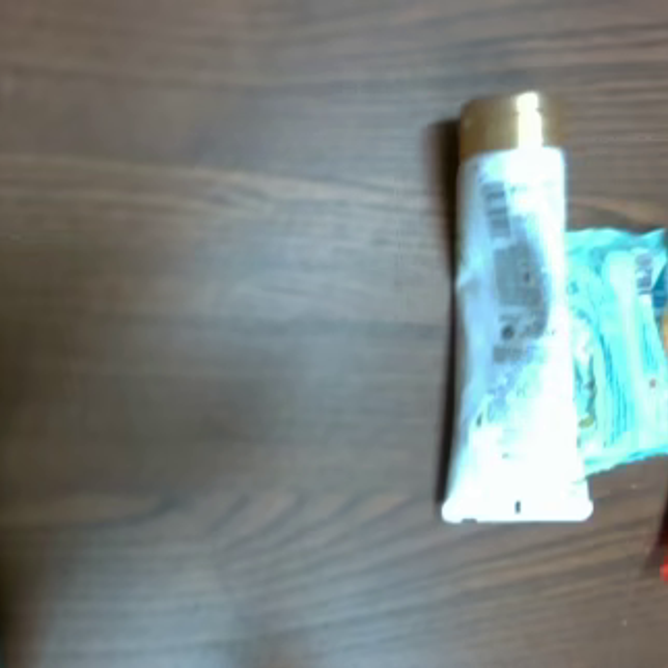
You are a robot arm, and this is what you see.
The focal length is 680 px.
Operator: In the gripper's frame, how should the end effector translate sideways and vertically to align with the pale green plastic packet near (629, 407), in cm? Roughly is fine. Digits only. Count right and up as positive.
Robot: +15, -10
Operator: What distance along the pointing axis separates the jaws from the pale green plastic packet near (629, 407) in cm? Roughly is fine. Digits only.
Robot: 23
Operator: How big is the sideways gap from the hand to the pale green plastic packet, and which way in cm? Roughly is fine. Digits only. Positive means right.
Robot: +15
